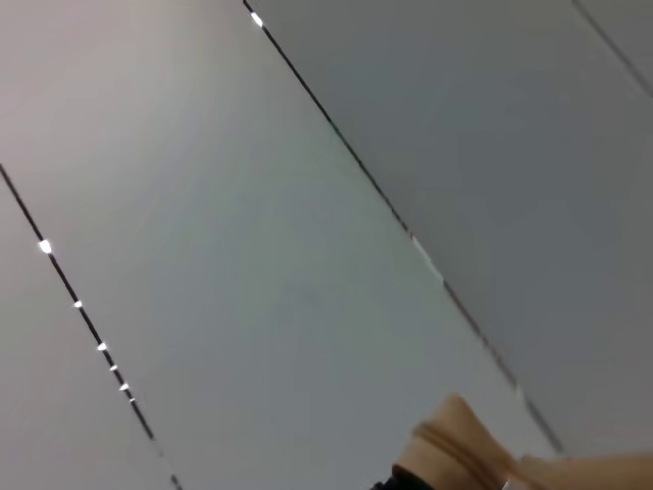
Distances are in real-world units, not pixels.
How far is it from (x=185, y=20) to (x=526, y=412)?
71.7 cm

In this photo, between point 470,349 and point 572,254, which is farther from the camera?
point 470,349

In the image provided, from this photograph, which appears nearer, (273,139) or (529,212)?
(529,212)

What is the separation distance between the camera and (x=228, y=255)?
805 millimetres

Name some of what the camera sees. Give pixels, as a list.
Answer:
- bag (454,434)

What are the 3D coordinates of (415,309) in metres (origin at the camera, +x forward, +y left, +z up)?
(0.833, -0.112, -0.086)

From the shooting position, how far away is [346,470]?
763mm

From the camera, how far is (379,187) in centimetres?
85.8

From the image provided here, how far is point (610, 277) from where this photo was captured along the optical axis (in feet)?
2.01

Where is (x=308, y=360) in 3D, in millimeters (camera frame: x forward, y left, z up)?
(788, 31, -146)

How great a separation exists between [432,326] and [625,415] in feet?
0.82

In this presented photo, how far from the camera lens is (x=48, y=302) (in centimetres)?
75.0

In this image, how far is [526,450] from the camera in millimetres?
811

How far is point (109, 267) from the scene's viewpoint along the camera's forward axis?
77.4cm

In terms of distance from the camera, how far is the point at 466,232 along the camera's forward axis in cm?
75.7

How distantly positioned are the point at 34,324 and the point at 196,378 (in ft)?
0.66

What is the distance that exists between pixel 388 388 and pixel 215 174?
364mm

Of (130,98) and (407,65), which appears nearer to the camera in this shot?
(407,65)
